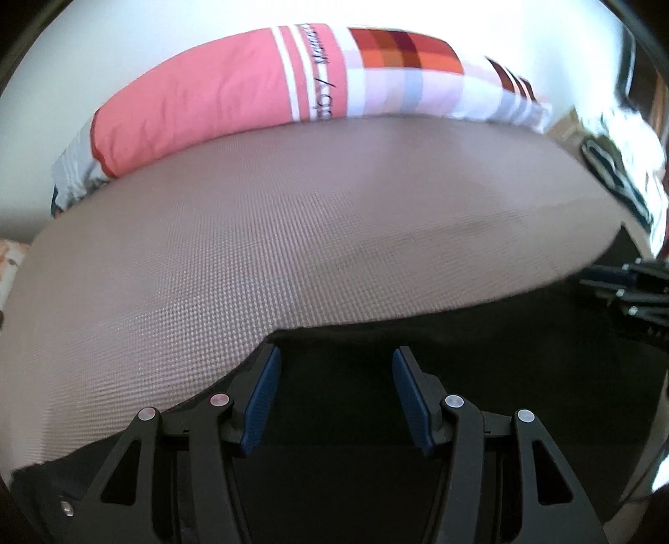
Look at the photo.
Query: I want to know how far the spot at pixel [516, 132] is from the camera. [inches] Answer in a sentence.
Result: I'd estimate 14.5 inches.
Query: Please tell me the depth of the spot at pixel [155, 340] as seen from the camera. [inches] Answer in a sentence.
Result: The camera is 5.4 inches from the spot at pixel [155, 340].
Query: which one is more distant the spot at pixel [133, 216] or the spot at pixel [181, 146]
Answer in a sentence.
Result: The spot at pixel [181, 146] is further.
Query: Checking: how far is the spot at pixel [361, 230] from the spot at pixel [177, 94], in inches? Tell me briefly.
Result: approx 11.7 inches
